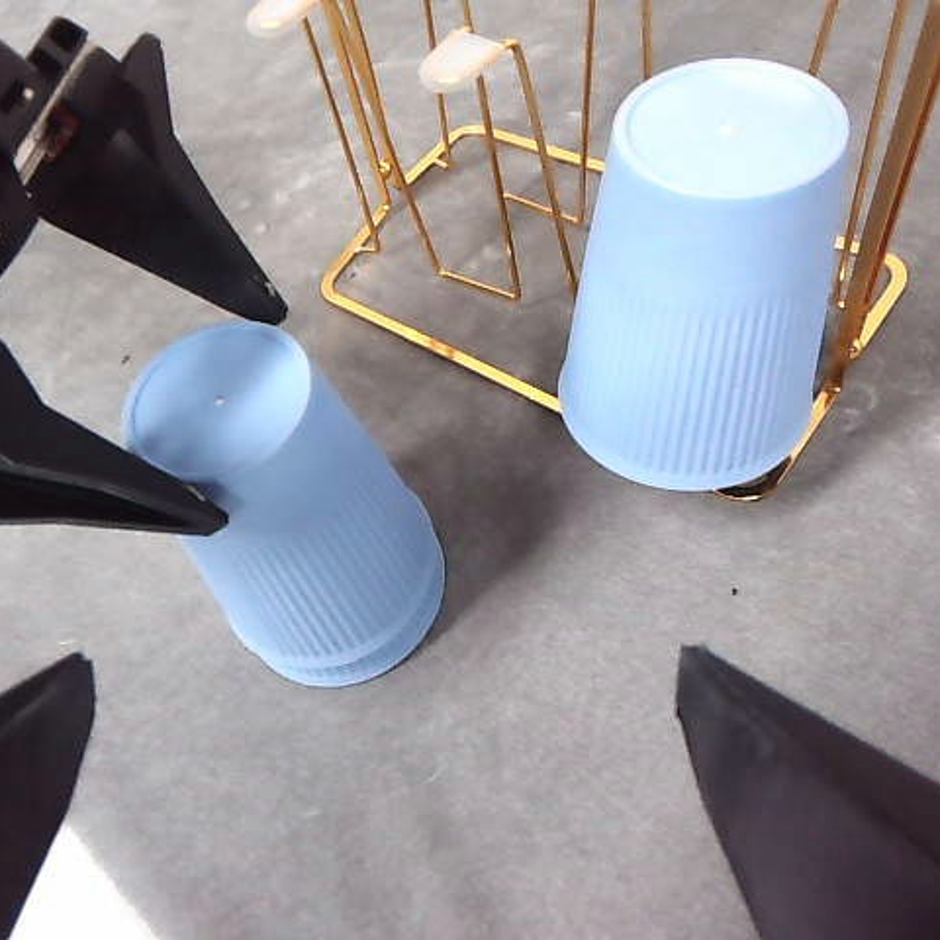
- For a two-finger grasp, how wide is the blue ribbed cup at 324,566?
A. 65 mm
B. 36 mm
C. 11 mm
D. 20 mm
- A.
